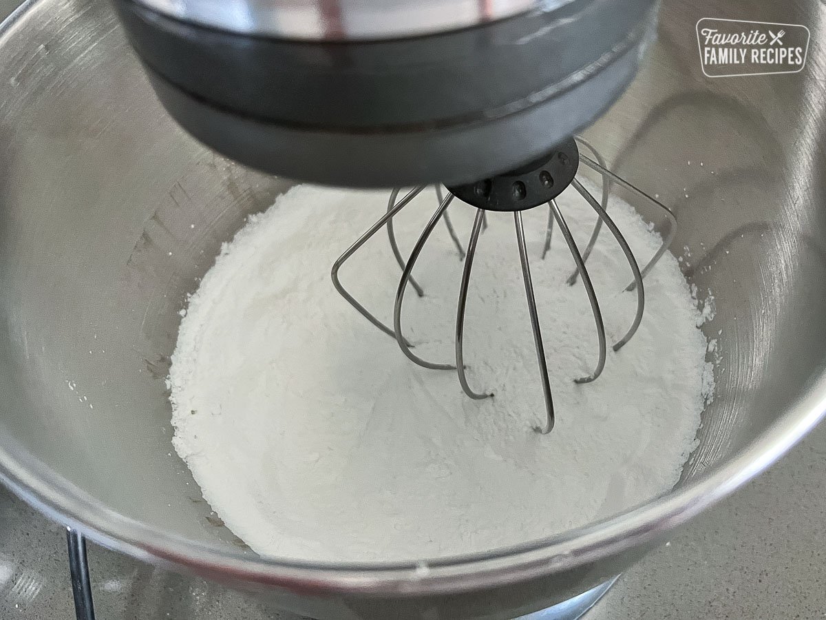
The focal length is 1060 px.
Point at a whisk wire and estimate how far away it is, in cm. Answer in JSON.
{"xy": [535, 325], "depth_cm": 30.9}
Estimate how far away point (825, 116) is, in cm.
30.9
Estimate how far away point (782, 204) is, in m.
0.321
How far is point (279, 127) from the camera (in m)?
0.216
